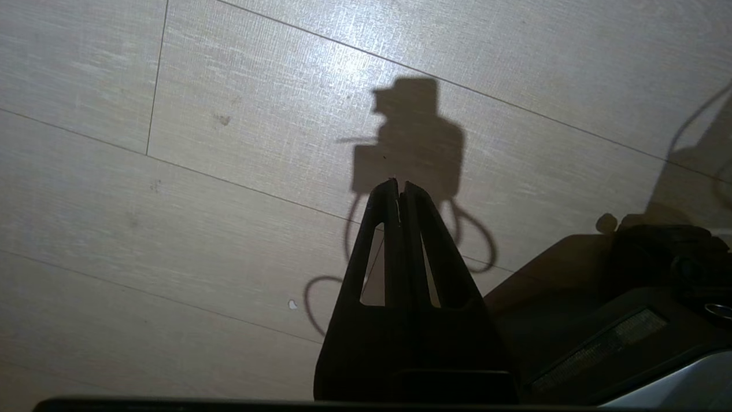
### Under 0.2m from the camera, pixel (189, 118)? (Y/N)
N

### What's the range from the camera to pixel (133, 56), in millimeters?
430mm

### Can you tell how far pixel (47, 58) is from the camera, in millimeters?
434mm

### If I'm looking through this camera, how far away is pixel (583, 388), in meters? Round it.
0.29m

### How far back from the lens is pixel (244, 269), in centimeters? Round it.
52cm

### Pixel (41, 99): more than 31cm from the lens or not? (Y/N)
Y

